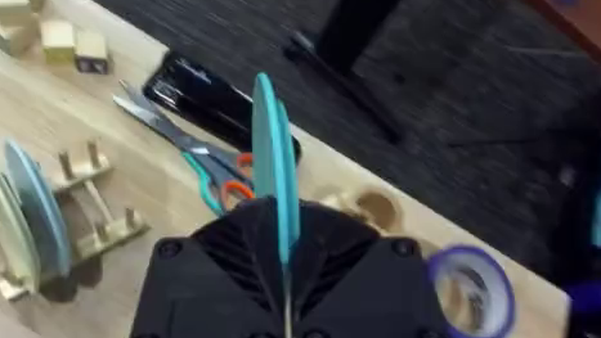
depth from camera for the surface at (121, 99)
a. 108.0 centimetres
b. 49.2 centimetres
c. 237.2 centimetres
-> b
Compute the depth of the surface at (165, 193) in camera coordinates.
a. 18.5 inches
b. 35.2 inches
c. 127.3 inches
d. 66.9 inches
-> a
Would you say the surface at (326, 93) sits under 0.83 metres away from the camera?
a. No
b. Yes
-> a
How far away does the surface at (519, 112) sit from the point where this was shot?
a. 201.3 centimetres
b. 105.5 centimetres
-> a
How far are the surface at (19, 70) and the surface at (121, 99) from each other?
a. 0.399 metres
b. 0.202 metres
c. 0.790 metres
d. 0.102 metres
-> d
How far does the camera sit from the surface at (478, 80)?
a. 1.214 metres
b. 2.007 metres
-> b
